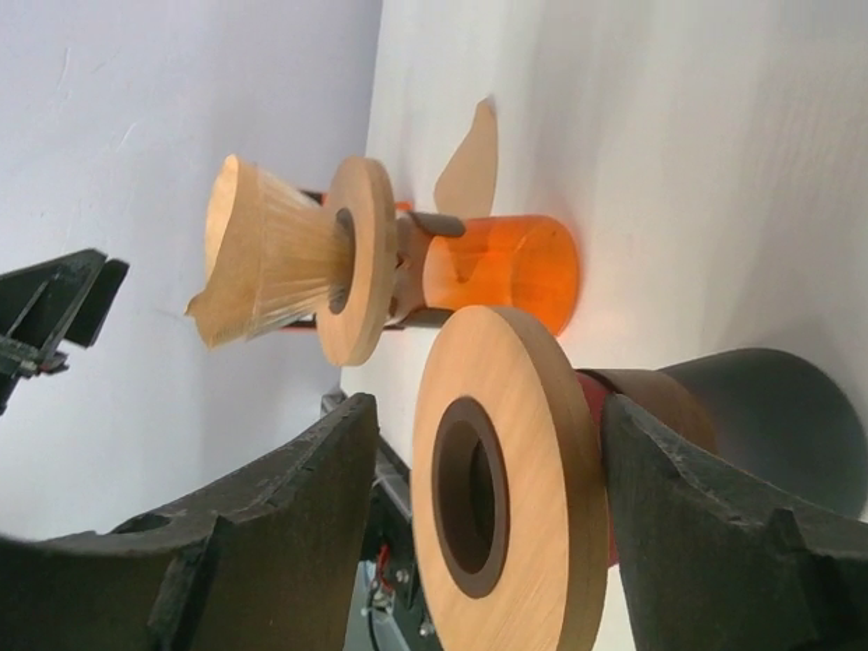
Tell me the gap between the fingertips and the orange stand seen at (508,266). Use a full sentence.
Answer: The gap between the jaw tips and the orange stand seen at (508,266) is about 22.5 cm.
